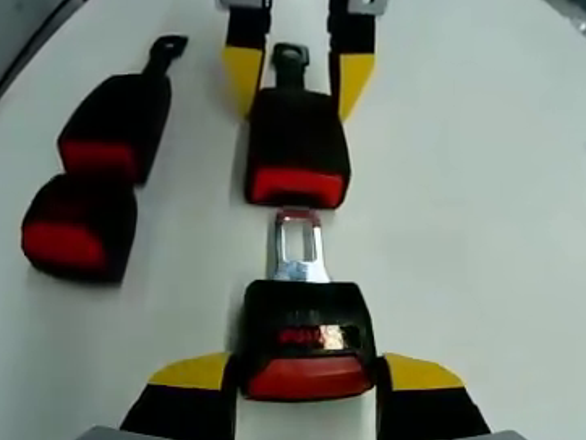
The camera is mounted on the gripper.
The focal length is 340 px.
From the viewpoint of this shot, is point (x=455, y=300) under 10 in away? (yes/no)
Yes
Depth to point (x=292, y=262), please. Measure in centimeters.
15.2 cm
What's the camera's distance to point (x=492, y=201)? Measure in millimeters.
207 mm
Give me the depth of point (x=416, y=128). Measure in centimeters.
23.2 cm
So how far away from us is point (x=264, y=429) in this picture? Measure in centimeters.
12.3 cm
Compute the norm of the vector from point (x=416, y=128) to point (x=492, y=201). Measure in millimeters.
76 mm
